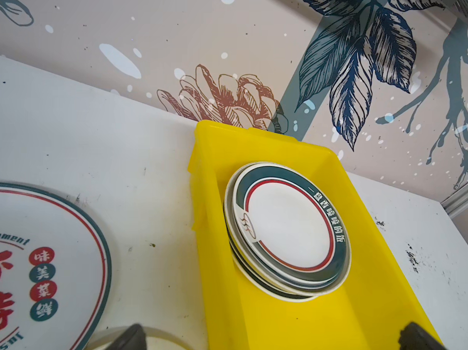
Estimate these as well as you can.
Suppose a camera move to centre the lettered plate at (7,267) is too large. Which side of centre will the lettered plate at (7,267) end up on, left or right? Right.
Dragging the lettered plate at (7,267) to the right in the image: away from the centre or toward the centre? Toward the centre.
